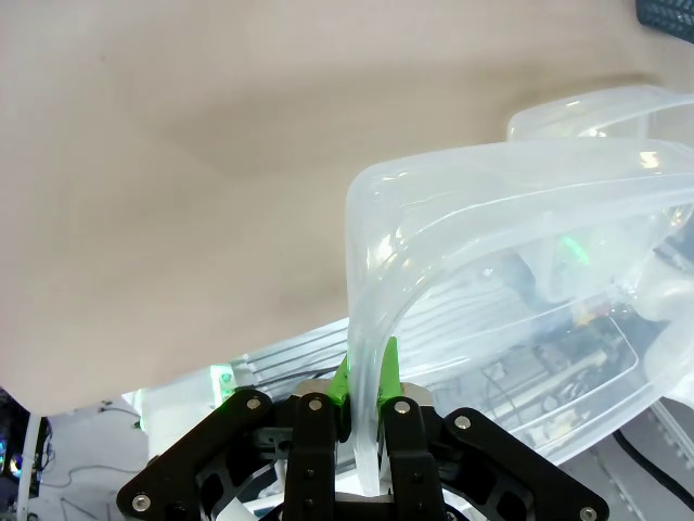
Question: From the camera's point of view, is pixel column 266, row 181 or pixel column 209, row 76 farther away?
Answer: Of pixel column 209, row 76 and pixel column 266, row 181, the one farther from the camera is pixel column 266, row 181.

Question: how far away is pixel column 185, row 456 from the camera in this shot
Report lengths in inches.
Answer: In camera coordinates, pixel column 185, row 456 has a depth of 3.4 inches.

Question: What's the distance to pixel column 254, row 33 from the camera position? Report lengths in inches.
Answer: The camera is separated from pixel column 254, row 33 by 9.9 inches.

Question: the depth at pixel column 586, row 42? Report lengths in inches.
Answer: The camera is separated from pixel column 586, row 42 by 12.8 inches.

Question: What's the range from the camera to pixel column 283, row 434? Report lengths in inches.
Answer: Pixel column 283, row 434 lies at roughly 4.2 inches from the camera.

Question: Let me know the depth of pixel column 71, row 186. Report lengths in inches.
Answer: From the look of it, pixel column 71, row 186 is 10.5 inches from the camera.

